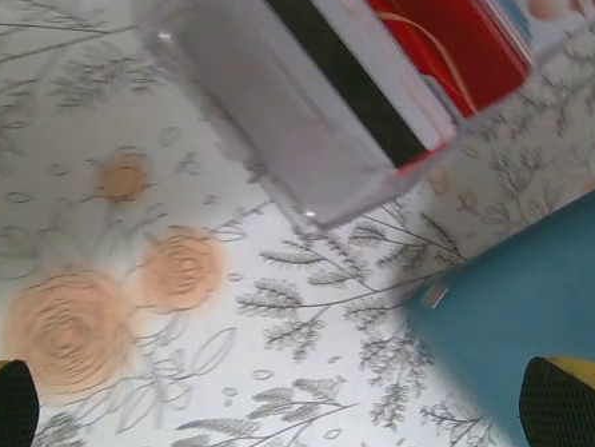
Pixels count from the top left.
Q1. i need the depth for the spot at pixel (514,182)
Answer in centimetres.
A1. 25.2 centimetres.

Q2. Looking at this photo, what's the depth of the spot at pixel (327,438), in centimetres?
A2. 20.1 centimetres.

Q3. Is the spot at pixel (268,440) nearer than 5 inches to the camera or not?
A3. No.

